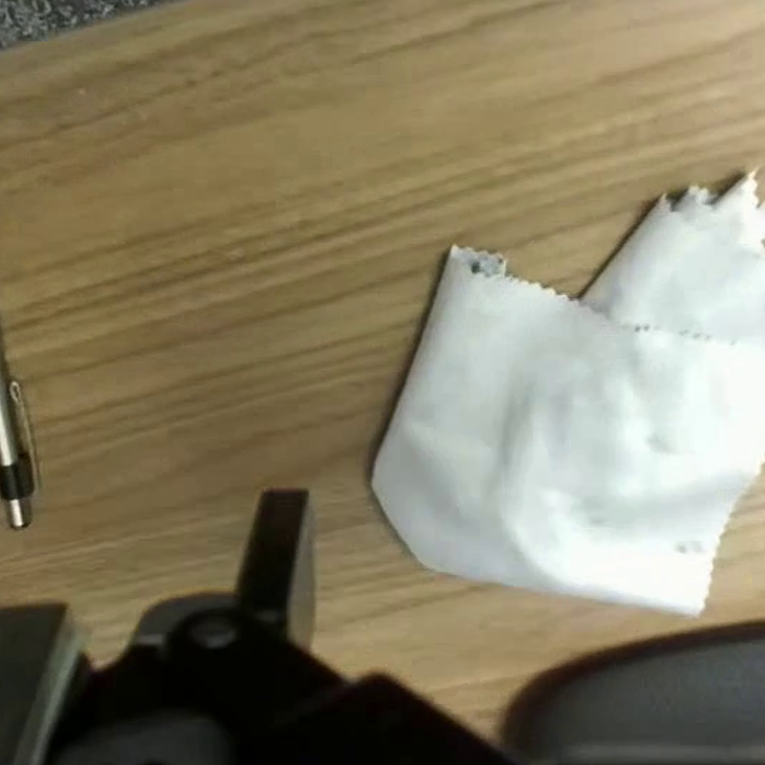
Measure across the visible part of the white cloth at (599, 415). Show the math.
True span ≈ 12.2 cm
Opposite edges: (538, 588), (678, 197)
Span in pixels = √((678 − 538)² + (588 − 197)²) = 415 px
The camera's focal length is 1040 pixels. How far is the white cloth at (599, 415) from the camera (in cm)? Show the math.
Distance = focal length × true span / span in pixels = 1040 × 12.2 / 415 = 30.6 cm
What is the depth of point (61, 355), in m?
0.310
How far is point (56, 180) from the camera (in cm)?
28.6
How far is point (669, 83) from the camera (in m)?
0.266
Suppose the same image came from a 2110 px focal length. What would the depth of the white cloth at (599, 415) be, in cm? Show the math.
Distance = focal length × true span / span in pixels = 2110 × 12.2 / 415 = 62.0 cm
